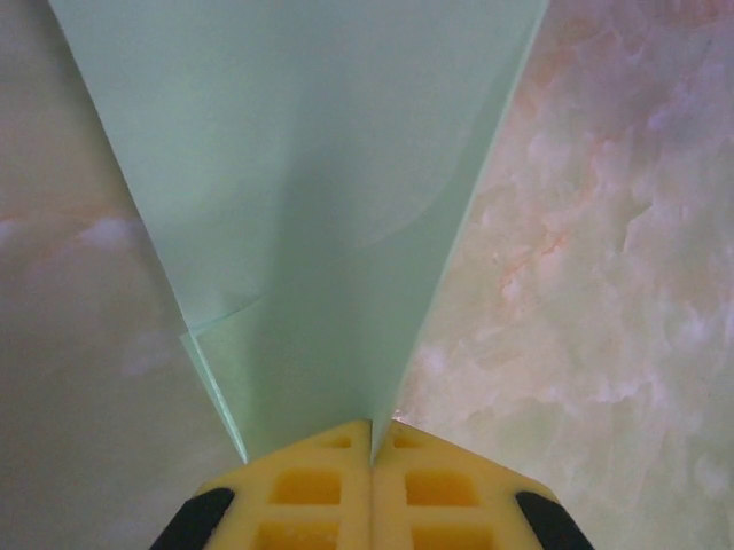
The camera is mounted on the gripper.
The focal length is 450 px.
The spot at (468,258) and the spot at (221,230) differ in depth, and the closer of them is the spot at (221,230).
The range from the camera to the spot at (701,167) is 7.1 in.
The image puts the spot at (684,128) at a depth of 6.9 in.
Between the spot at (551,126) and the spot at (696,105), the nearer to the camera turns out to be the spot at (551,126).
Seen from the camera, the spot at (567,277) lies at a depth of 5.3 in.
